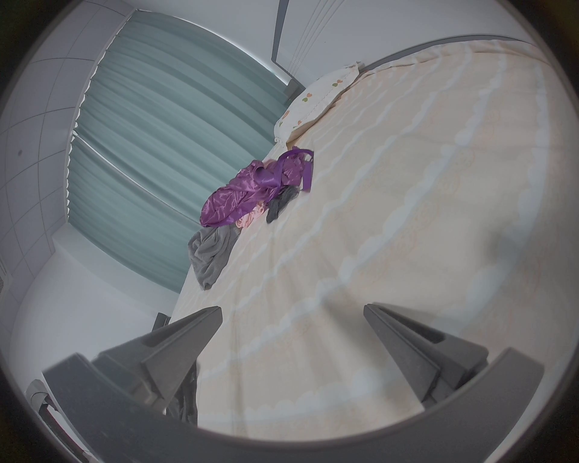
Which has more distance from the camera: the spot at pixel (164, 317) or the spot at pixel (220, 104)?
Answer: the spot at pixel (164, 317)
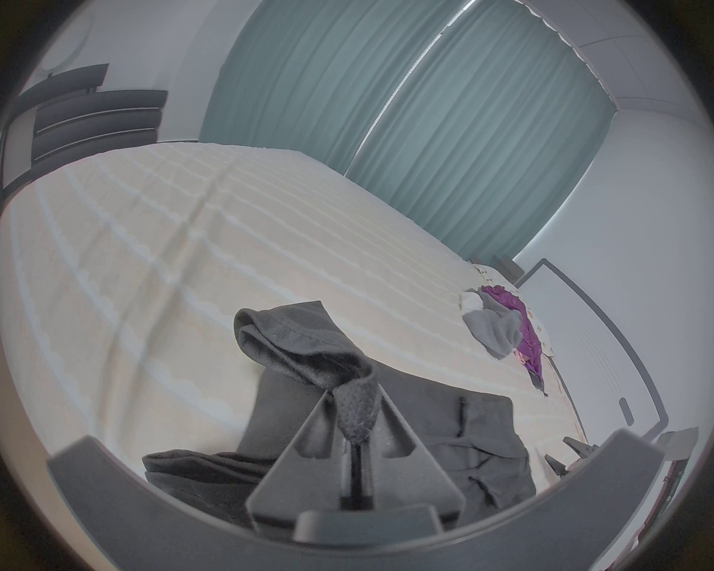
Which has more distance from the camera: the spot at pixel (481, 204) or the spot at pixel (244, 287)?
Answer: the spot at pixel (481, 204)
